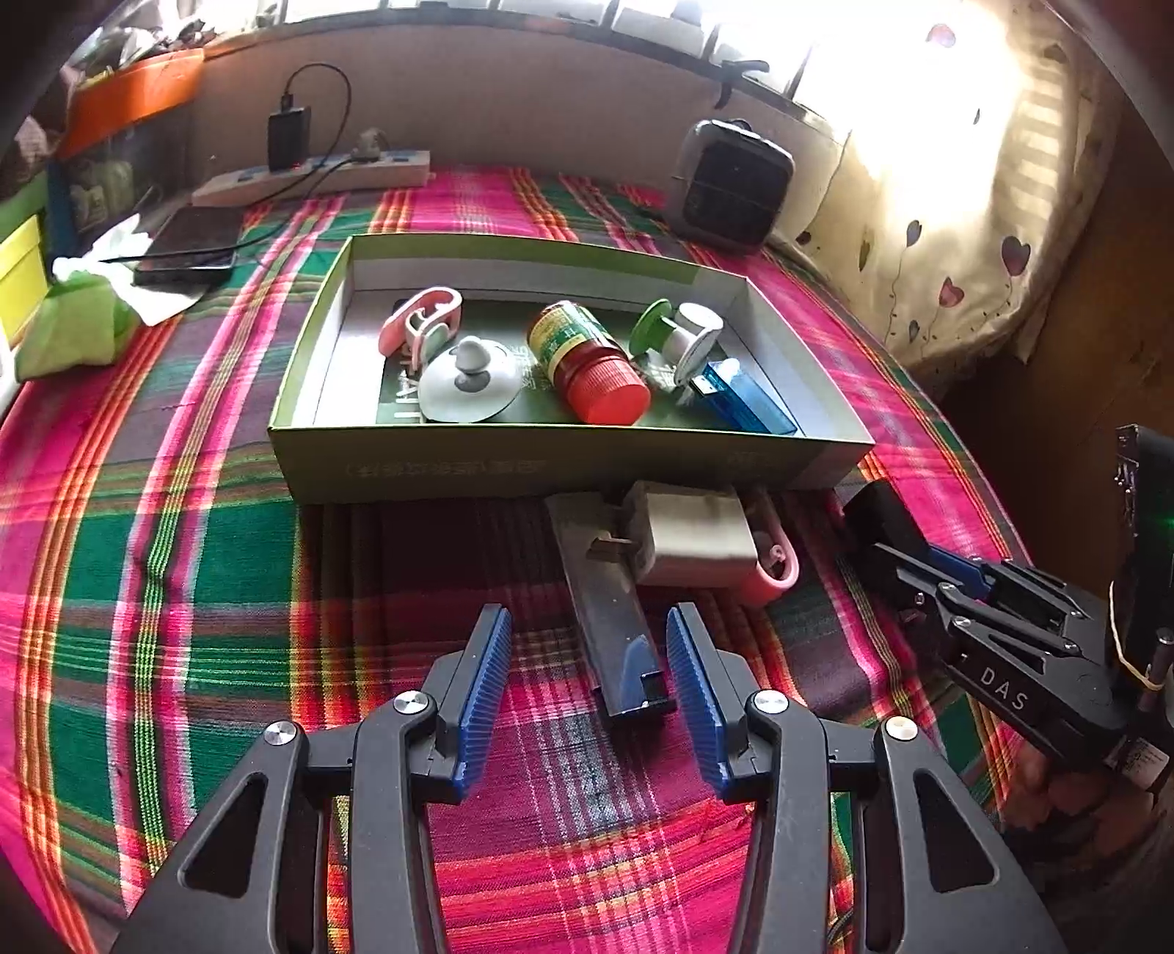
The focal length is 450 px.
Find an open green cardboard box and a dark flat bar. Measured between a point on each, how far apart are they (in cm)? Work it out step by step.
Open green cardboard box: pixel (514, 459), depth ≈ 13.6 cm
Dark flat bar: pixel (610, 624), depth ≈ 12.8 cm
Gap across the image ≈ 5.6 cm
Depth gap = 13.6 − 12.8 = 0.8 cm
Distance = √(gap across the image² + depth gap²) = √(5.6² + 0.8²) = 5.7 cm
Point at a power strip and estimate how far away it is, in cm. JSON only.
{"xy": [316, 177], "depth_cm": 29.1}
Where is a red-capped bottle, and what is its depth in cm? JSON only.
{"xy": [588, 360], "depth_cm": 16.7}
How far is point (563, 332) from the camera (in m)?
0.173
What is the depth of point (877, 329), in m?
0.515
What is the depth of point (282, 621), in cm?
10.9
